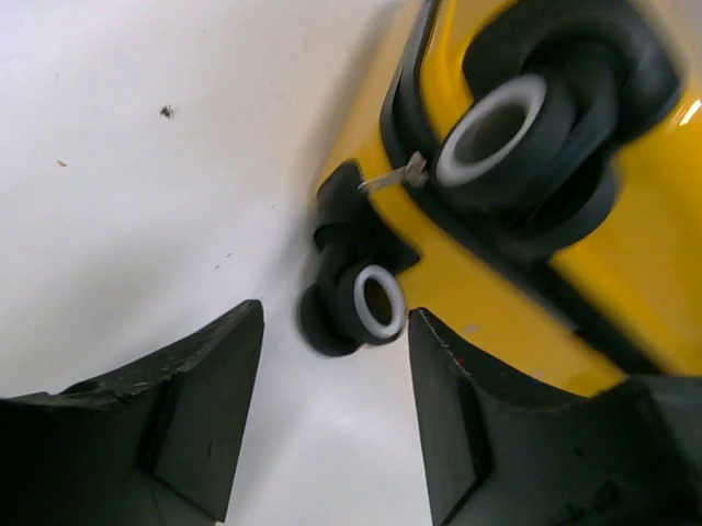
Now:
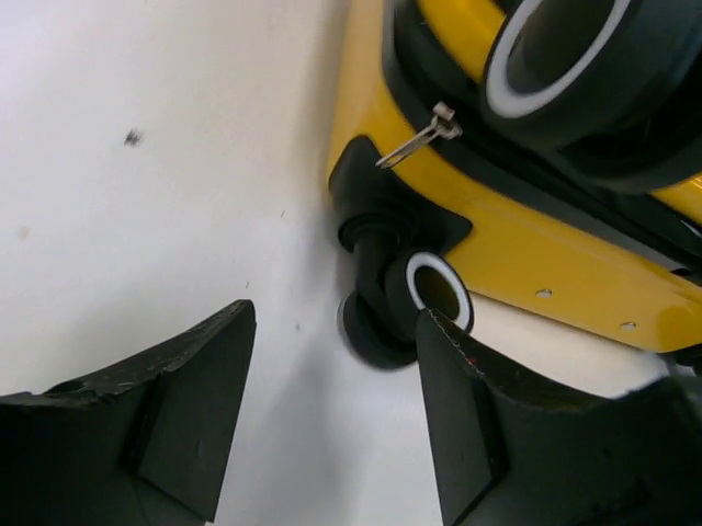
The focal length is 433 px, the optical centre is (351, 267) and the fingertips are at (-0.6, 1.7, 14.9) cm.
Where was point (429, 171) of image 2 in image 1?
[397, 204]
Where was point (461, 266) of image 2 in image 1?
[407, 287]
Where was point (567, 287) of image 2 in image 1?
[491, 327]
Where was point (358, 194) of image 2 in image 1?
[338, 206]
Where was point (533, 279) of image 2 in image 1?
[464, 314]
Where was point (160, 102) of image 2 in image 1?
[197, 88]
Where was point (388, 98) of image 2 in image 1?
[379, 136]
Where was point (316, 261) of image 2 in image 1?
[289, 252]
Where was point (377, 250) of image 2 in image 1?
[342, 255]
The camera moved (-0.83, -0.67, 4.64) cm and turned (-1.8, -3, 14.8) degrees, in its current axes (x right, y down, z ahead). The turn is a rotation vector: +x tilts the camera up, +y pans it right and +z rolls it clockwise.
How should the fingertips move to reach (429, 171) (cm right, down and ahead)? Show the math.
Same point in image 1: (397, 204)
Lens distortion: small
With the camera's turn undone = (397, 204) rotated by (1.8, 3, -14.8) degrees = (400, 177)
Disparity in x = 400 − 429 = -29 px
Pixels from centre = 400 − 351 = 49 px
Depth = (focal length × move right − pixels from centre × move ahead) / disparity = (433 × (-0.83) − 49 × 4.64) / (-29) = (-359.39 − 227.36) / (-29) = -586.75 / (-29) = 20.2 cm
Right of the camera = (x − centre x) × depth / focal length = (429 − 351) × 20.2 / 433 = 3.6 cm
Down from the camera = (y − centre y) × depth / focal length = (171 − 267) × 20.2 / 433 = -4.5 cm
Offset = (right, down, depth) − fingertips = (3.6, -4.5, 20.2) − (-0.6, 1.7, 14.9) = (4.2, -6.2, 5.3) cm
Between the fingers? no
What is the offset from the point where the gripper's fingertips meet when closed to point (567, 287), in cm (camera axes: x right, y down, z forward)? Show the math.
Same point in image 1: (491, 327)
Lens distortion: small
With the camera's turn undone = (491, 327) rotated by (1.8, 3, -14.8) degrees = (525, 273)
Disparity in x = 525 − 567 = -42 px
Pixels from centre = 525 − 351 = 174 px
Depth = (focal length × move right − pixels from centre × move ahead) / disparity = (433 × (-0.83) − 174 × 4.64) / (-42) = (-359.39 − 807.36) / (-42) = -1166.75 / (-42) = 27.8 cm
Right of the camera ≈ 14.0 cm
Down from the camera ≈ 1.3 cm
Offset = (right, down, depth) − fingertips = (14.0, 1.3, 27.8) − (-0.6, 1.7, 14.9) = (14.6, -0.4, 12.9) cm
Between the fingers? no
